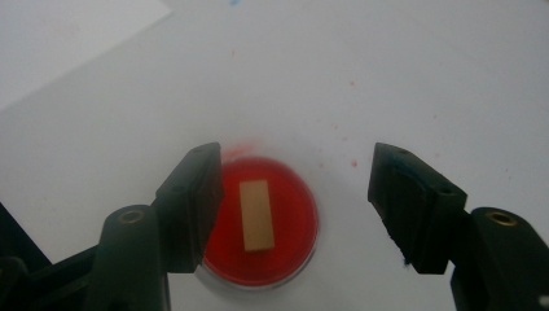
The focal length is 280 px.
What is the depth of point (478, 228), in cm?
6.4
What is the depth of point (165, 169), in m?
0.186
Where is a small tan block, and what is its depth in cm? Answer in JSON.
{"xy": [257, 215], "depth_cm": 15.0}
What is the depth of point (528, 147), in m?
0.234
